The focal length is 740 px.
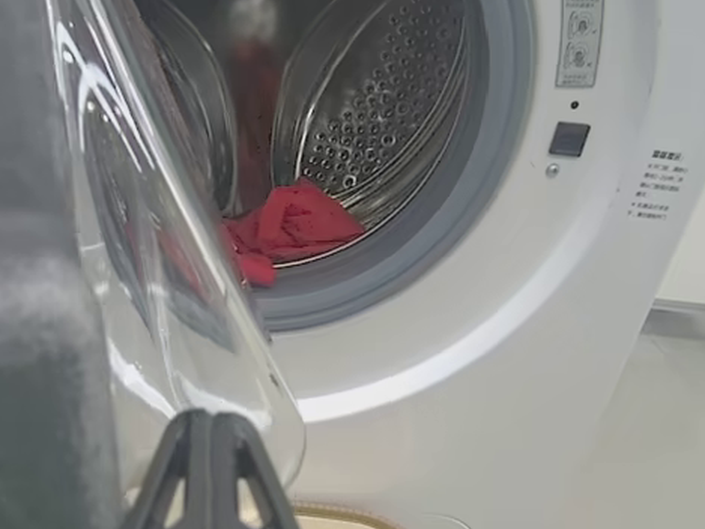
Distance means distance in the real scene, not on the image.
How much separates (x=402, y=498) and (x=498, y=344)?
0.497 feet

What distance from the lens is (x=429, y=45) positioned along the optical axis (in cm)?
74.4

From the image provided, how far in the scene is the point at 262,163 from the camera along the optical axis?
2.619 feet

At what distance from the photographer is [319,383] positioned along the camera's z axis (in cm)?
54.2

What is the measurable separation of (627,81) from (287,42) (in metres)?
0.370

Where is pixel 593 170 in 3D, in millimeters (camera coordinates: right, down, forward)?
(142, -55, 493)

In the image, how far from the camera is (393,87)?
76.1cm

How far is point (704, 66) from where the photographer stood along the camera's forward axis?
18.06 inches

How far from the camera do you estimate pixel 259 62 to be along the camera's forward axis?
0.761 m

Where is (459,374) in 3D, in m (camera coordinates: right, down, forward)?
(0.071, 0.079, 0.536)

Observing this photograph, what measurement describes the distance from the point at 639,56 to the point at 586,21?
0.036m

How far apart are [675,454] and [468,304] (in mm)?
585

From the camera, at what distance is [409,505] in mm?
592

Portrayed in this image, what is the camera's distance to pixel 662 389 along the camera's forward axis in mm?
1113

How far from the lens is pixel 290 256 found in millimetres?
557

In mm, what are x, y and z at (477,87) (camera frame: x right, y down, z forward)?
(72, -106, 481)

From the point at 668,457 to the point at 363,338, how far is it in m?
0.600

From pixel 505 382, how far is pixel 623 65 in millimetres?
217
